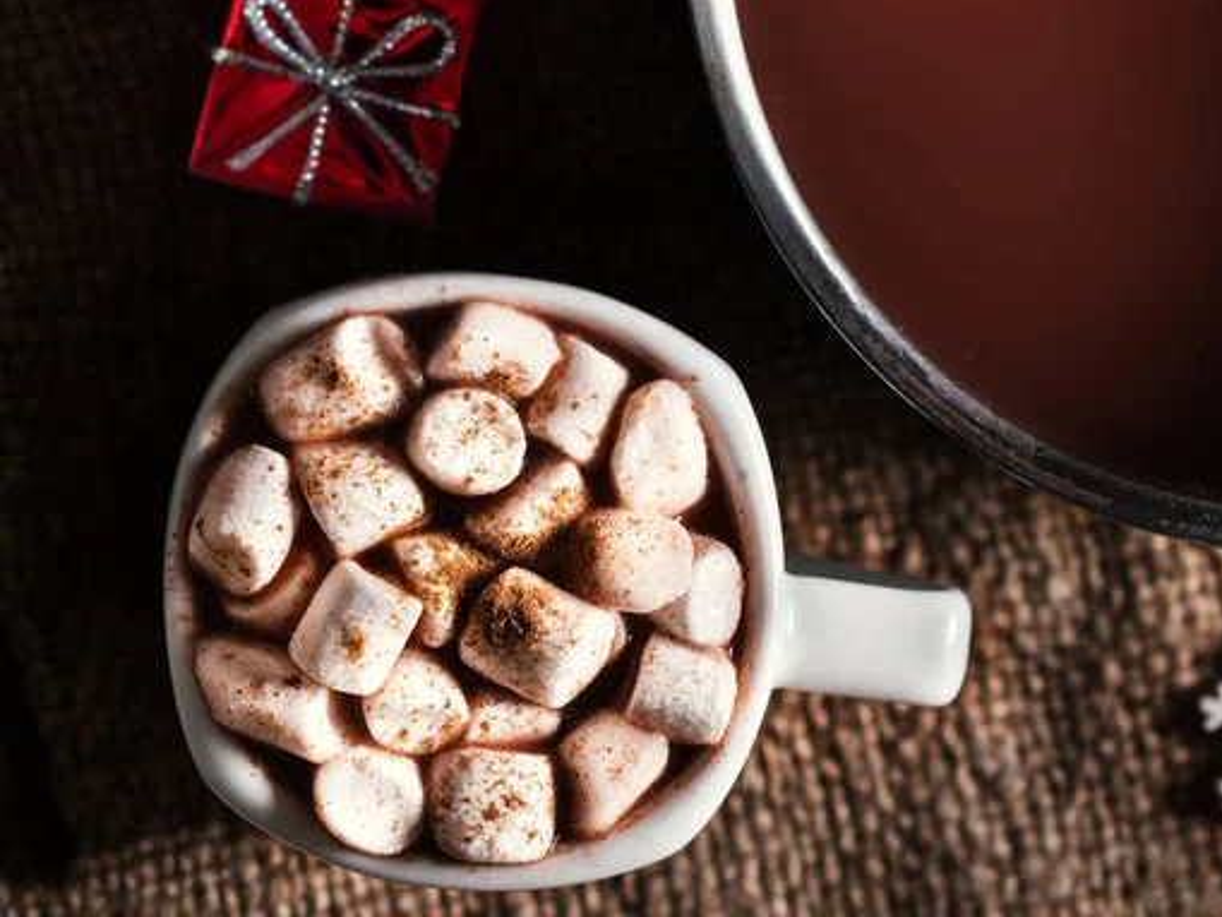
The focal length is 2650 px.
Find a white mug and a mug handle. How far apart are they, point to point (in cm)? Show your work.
White mug: pixel (779, 598), depth ≈ 39.8 cm
Mug handle: pixel (870, 634), depth ≈ 40.0 cm
Difference in the image plane ≈ 1.5 cm
Depth difference = 40.0 - 39.8 = 0.2 cm
Total distance = √(difference in the image plane² + depth difference²) = √(1.5² + 0.2²) = 1.5 cm
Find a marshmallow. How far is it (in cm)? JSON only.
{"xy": [339, 380], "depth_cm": 38.3}
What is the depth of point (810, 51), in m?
0.40
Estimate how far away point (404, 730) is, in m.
0.39
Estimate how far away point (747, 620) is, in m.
0.40
